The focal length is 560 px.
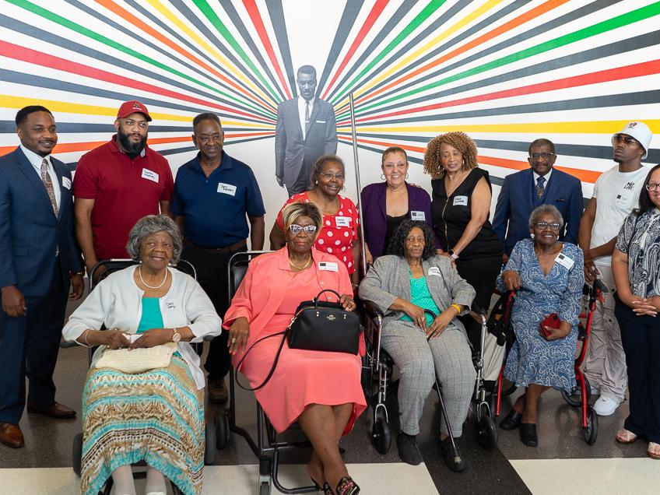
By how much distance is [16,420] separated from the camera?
3.07 meters

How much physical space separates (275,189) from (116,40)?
72.3 inches

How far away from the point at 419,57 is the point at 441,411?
3.32 meters

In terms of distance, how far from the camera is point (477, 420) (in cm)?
309

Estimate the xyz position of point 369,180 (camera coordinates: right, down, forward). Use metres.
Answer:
(0.37, -0.62, 5.23)

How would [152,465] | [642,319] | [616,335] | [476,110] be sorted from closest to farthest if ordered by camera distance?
1. [152,465]
2. [642,319]
3. [616,335]
4. [476,110]

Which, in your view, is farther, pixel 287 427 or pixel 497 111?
pixel 497 111

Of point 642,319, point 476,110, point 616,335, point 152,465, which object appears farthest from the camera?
point 476,110

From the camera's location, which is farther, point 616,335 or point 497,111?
point 497,111

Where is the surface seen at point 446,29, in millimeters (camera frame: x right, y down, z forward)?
(1071, -2009, 5164)

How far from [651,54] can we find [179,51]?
4332 millimetres

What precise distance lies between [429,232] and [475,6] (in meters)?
2.85

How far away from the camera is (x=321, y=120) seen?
5119 millimetres

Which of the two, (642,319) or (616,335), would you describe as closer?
(642,319)

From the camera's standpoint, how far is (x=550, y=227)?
3.27 m

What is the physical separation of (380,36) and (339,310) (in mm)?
3265

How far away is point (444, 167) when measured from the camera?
3.90m

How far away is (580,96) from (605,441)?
342cm

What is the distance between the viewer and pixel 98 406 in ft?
7.55

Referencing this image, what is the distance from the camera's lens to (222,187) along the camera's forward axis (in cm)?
351

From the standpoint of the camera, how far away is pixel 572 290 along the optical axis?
10.7 ft

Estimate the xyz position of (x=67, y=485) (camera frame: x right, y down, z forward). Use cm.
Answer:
(-124, 112, 268)

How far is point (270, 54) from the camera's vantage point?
4970mm
